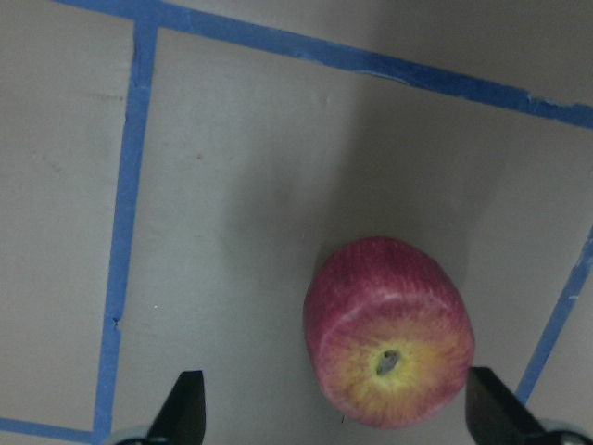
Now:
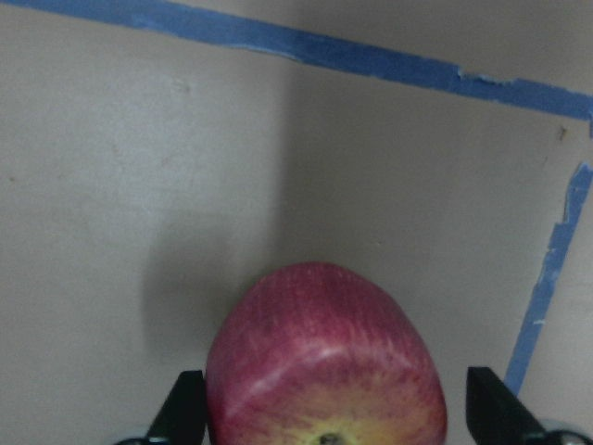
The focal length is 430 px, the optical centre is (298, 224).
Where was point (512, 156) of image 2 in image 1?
[565, 163]
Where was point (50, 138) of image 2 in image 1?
[227, 131]
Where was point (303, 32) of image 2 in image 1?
[412, 63]
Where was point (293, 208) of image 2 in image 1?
[389, 191]
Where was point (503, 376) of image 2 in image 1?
[537, 340]
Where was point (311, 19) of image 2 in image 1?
[420, 54]
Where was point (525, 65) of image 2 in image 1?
[583, 93]
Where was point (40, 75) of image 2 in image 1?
[226, 87]
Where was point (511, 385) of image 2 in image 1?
[544, 348]
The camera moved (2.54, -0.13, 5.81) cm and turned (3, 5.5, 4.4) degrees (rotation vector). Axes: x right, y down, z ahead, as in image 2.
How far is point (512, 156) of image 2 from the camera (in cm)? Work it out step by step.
Same point in image 1: (565, 163)
Lens distortion: small
With the camera's turn undone = (565, 163) rotated by (-3, -5.5, -4.4) degrees = (505, 171)
Shift in y = 171 - 156 = 15 px
Pixels from centre = 171 - 224 = -53 px
Depth = (focal length * move down - pixels from centre * move ahead) / shift = (430 * (-0.13) - (-53) * 5.81) / 15 = (-55.9 - (-307.93)) / 15 = 252.03 / 15 = 16.8 cm
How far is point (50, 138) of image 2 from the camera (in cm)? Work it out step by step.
Same point in image 1: (227, 131)
Lens distortion: small
With the camera's turn undone = (227, 131) rotated by (-3, -5.5, -4.4) degrees = (179, 160)
Shift in x = 179 - 50 = 129 px
Pixels from centre = 179 - 298 = -119 px
Depth = (focal length * move right - pixels from centre * move ahead) / shift = (430 * 2.54 - (-119) * 5.81) / 129 = (1092.2 - (-691.39)) / 129 = 1783.59 / 129 = 13.8 cm
